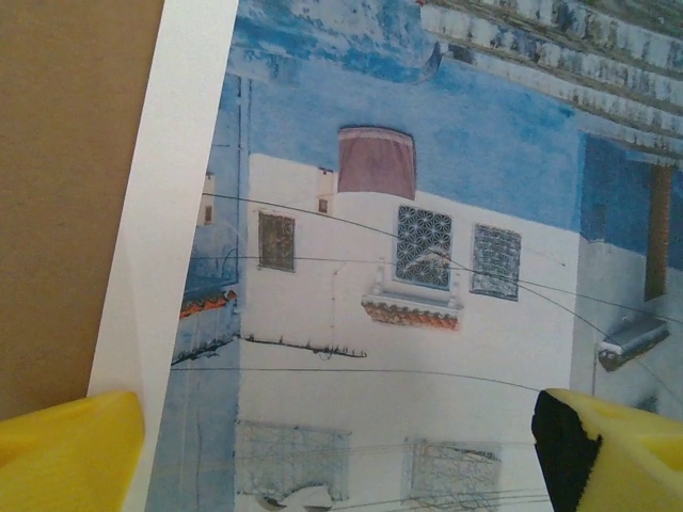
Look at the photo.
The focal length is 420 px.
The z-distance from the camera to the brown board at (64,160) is 91mm.
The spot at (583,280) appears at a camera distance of 135mm.
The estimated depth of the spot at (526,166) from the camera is 128mm.
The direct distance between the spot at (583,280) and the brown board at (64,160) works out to 149mm.
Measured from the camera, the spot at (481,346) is 123mm away.
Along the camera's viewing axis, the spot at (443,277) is 120mm out.
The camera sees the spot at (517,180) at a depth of 127mm.
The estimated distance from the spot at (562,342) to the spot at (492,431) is 36mm.
